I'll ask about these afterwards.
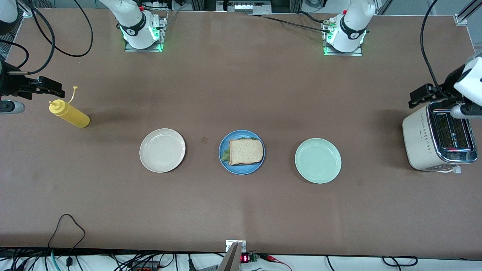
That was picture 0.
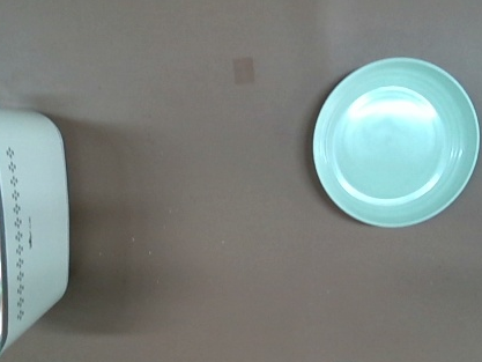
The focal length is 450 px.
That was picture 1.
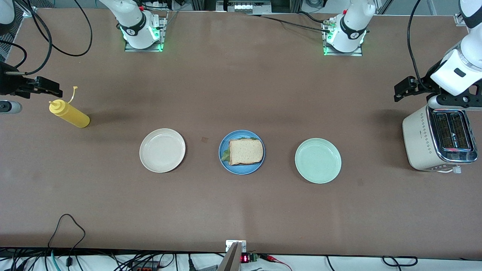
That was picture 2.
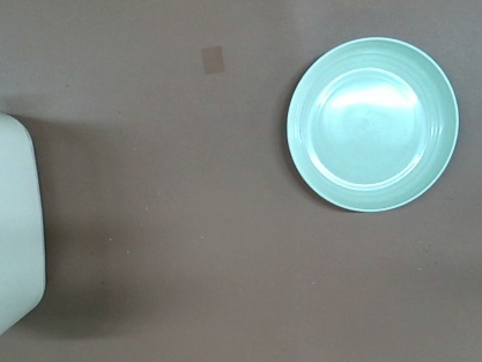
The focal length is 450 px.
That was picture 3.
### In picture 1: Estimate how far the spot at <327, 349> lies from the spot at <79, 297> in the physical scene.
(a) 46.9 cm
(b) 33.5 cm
b

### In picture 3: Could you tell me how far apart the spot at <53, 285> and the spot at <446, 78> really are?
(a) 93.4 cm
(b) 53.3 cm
b

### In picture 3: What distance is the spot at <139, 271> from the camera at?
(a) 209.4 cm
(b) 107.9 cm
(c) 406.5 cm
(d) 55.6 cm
d

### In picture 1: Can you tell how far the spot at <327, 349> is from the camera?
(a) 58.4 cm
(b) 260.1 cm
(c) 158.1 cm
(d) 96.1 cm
a

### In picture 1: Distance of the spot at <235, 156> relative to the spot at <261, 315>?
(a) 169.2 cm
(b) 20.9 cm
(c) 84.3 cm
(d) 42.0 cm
b

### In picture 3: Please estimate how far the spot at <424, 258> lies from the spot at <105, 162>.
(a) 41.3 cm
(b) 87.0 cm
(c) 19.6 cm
a

